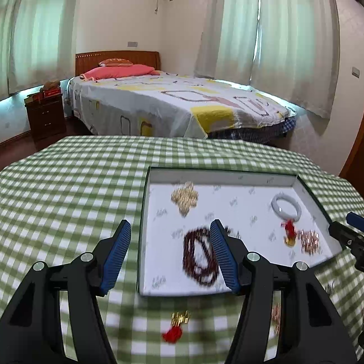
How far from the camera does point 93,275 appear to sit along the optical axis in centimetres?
6.1

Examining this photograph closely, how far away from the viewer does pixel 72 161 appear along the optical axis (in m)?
0.336

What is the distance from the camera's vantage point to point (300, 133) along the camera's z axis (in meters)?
1.382

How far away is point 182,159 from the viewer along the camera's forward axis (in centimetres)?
38.3

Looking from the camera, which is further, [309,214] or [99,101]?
[99,101]

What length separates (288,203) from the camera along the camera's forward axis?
0.302 meters

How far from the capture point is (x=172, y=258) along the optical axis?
0.650 ft

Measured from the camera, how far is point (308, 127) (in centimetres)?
129.0

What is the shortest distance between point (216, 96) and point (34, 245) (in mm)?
946

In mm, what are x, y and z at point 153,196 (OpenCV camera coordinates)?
(-46, 23, 282)

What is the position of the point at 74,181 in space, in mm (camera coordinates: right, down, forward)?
(-206, -1, 286)

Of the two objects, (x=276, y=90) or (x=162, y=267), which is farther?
(x=276, y=90)

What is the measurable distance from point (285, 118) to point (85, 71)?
2335 mm

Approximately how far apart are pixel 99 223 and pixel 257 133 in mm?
905

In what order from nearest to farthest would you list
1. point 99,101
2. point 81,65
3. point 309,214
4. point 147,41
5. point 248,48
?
point 309,214, point 99,101, point 248,48, point 81,65, point 147,41

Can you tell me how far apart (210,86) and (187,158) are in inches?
44.35

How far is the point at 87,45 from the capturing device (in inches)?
58.15

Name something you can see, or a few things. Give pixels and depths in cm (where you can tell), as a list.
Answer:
- shallow white tray (240, 207): 28.2 cm
- rose-gold bracelet (309, 240)
- bed (171, 104): 54.1 cm
- gold bracelet (185, 197)
- red-tasselled gold charm (289, 234): 23.1 cm
- dark red bead string (200, 258)
